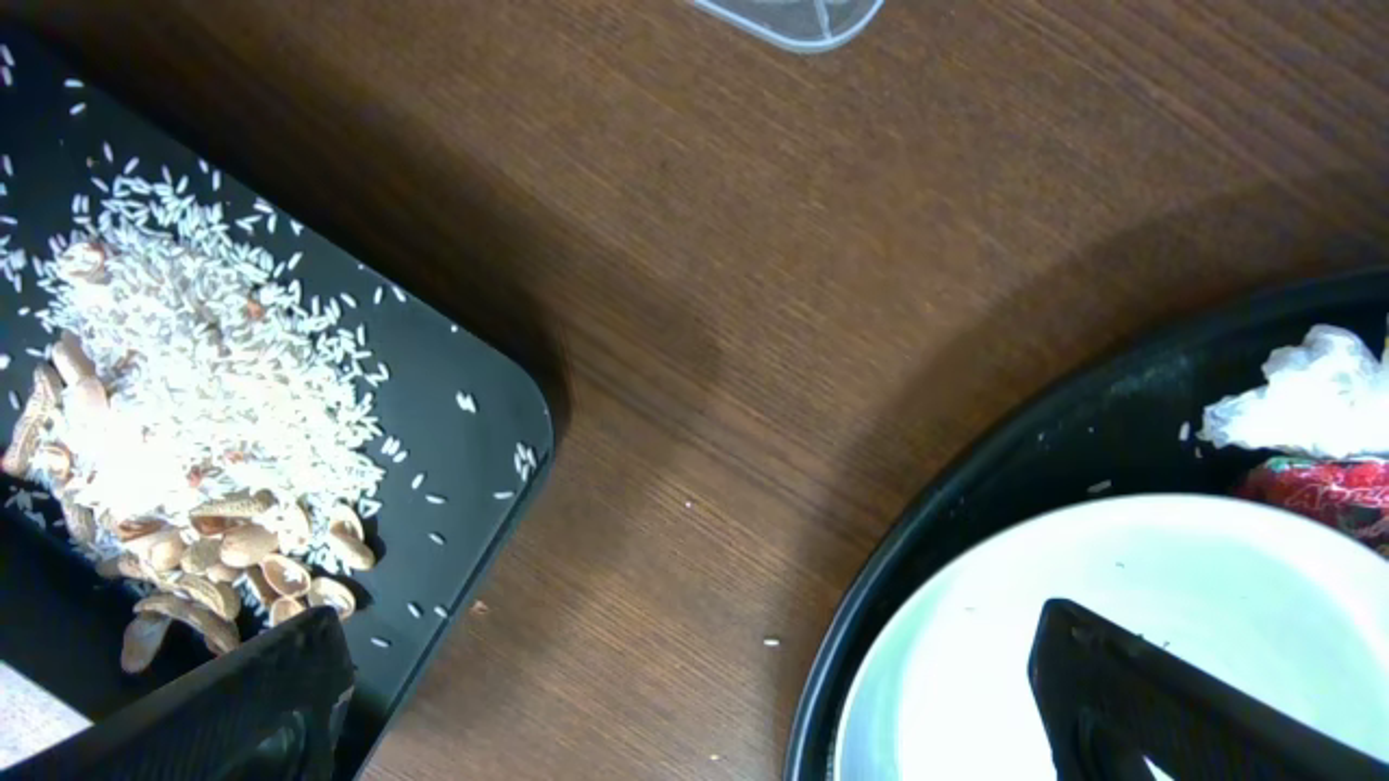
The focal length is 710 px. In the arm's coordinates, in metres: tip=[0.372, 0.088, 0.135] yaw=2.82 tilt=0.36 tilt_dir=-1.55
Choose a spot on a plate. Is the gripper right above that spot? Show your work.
Plate: at (1246, 589)
Where the gripper would land: (747, 442)
Error right in the picture ≈ 0.156 m
Error up in the picture ≈ -0.040 m
Picture right, in the arm's axes = (cos(yaw), sin(yaw)) = (cos(2.82), sin(2.82)) = (-0.949, 0.316)
Picture up, in the arm's axes = (-sin(yaw), cos(yaw)) = (-0.316, -0.949)
Move = error right × picture right + error up × picture up = 0.156 × (-0.949, 0.316) + (-0.040) × (-0.316, -0.949) = (-0.135, 0.087) m
New position = tip + move = (0.372, 0.088) + (-0.135, 0.087) = (0.237, 0.175) m
Distance to move = √((-0.135)² + 0.087²) = 0.161 m
Lined up (within 0.02 m)? 0.161 ≥ 0.02, so no
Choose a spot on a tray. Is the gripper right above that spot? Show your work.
Tray: at (74, 137)
Where the gripper would land: (747, 442)
Error right in the picture ≈ -0.236 m
Error up in the picture ≈ 0.102 m
Picture right, in the arm's axes = (cos(yaw), sin(yaw)) = (cos(2.82), sin(2.82)) = (-0.949, 0.316)
Picture up, in the arm's axes = (-sin(yaw), cos(yaw)) = (-0.316, -0.949)
Move = error right × picture right + error up × picture up = -0.236 × (-0.949, 0.316) + 0.102 × (-0.316, -0.949) = (0.192, -0.171) m
New position = tip + move = (0.372, 0.088) + (0.192, -0.171) = (0.564, -0.083) m
Distance to move = √(0.192² + (-0.171)²) = 0.257 m
Lined up (within 0.02 m)? 0.257 ≥ 0.02, so no
